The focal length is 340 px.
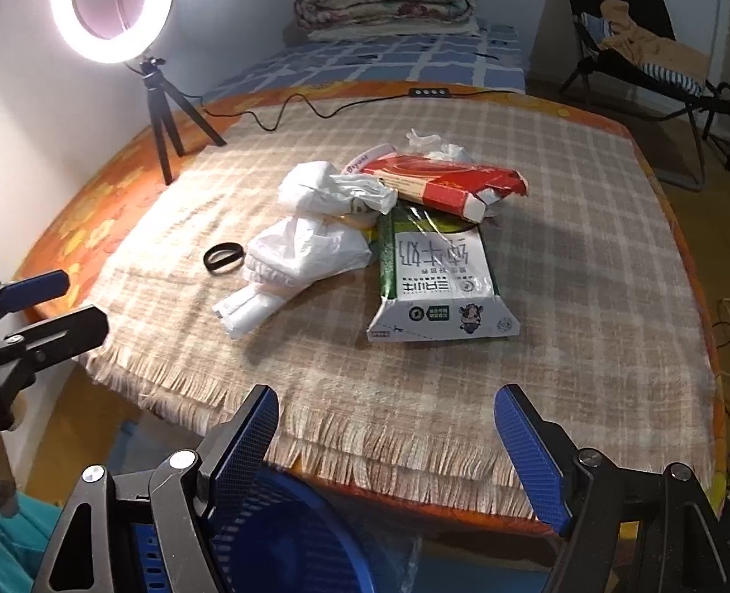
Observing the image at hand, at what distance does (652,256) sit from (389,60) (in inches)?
32.84

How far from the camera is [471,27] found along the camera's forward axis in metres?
0.972

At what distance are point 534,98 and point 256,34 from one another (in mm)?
1168

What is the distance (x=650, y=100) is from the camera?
1127 mm

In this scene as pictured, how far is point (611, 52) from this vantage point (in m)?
0.553

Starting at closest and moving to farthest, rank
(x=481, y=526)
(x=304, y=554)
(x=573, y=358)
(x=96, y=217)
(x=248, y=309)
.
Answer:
(x=481, y=526) < (x=573, y=358) < (x=248, y=309) < (x=304, y=554) < (x=96, y=217)

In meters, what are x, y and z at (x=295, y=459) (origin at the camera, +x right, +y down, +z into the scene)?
(-0.046, 0.104, 0.200)

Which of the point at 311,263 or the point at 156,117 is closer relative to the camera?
the point at 311,263

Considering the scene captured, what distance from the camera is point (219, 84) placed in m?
0.967

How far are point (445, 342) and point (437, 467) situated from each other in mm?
86

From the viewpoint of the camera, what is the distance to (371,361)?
23.3 centimetres

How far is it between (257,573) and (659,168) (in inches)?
61.51

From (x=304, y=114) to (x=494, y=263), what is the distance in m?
0.415

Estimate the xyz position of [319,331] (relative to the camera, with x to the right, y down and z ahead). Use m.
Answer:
(-0.033, 0.026, 0.252)

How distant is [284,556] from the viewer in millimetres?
385

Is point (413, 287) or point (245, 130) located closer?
point (413, 287)

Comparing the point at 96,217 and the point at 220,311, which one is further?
the point at 96,217

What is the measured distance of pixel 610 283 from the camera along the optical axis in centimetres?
23.9

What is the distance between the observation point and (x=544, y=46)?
3.965 ft

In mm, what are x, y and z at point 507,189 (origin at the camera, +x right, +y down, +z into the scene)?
(102, -78, 225)

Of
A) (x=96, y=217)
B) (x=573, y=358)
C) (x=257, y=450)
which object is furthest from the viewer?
(x=96, y=217)

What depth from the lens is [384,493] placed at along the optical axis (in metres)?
0.181

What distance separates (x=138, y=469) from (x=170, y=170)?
544 mm
